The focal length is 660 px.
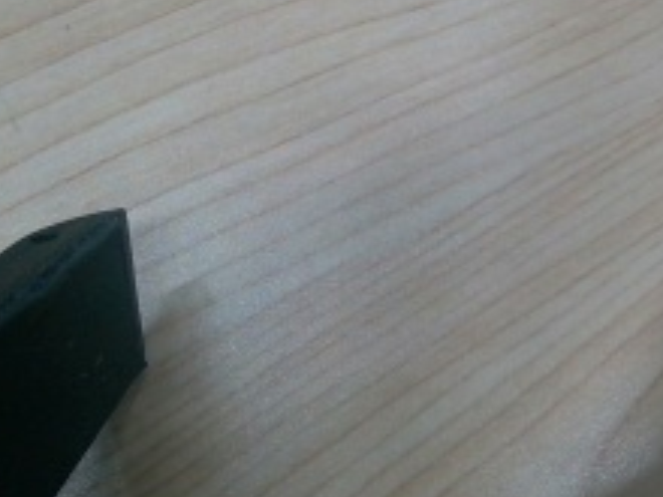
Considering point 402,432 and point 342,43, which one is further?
point 342,43

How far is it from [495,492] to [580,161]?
55 millimetres

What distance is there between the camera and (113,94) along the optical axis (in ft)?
0.388

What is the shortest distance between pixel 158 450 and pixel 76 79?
0.220 ft

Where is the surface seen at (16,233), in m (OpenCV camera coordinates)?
(-0.050, -0.003, 0.109)

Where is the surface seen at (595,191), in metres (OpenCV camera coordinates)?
(0.043, -0.009, 0.104)

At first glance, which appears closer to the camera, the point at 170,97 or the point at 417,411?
the point at 417,411

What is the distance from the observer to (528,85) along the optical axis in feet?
0.369

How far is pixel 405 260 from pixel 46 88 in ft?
0.233

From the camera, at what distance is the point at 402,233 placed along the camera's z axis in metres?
0.104

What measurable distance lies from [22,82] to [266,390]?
0.236ft

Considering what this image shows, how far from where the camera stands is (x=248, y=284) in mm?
103

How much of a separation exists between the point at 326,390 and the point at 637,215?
5.6 cm

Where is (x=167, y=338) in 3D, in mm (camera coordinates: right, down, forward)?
(-24, 13, 101)

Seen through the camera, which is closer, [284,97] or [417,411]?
[417,411]

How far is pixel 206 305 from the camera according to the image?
0.335 feet

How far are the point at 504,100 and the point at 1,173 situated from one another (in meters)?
0.086

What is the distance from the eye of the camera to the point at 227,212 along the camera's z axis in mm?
108

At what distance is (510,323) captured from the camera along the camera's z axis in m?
0.097

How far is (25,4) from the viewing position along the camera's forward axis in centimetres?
12.8

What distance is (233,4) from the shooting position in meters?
0.124
